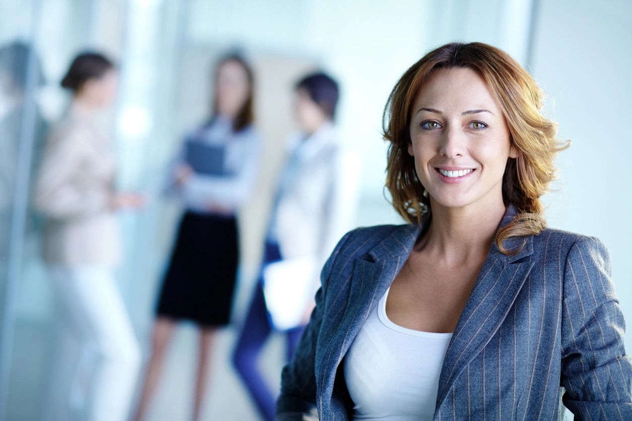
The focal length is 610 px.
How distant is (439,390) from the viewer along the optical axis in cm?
120

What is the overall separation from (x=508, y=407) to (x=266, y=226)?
7.51 feet

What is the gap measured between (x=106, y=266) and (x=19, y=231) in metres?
0.53

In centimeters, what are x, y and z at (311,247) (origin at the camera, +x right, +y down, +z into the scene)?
(-2, 19, 316)

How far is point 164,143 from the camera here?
455 cm

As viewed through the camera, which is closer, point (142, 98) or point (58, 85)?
point (58, 85)

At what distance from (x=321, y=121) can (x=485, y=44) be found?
1900 mm

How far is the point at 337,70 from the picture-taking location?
4328 mm

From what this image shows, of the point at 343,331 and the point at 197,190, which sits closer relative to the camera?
the point at 343,331

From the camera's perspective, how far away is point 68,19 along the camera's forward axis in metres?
3.47

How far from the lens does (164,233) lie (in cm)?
474

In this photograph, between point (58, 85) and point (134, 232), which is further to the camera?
point (134, 232)

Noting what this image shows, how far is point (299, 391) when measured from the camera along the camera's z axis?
151cm

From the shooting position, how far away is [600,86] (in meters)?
1.70

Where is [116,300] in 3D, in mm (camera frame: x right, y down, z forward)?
(-1025, 463, 3133)

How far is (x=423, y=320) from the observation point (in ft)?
4.39

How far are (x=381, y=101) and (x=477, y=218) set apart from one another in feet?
9.47

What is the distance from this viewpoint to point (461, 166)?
1.31 m

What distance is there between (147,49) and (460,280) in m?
3.51

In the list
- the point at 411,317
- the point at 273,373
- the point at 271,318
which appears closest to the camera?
the point at 411,317

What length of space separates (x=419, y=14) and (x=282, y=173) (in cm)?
162

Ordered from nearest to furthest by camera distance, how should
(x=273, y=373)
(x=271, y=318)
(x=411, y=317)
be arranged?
(x=411, y=317)
(x=271, y=318)
(x=273, y=373)

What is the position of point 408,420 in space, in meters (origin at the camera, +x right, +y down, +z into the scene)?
(0.20, 0.45, 1.30)
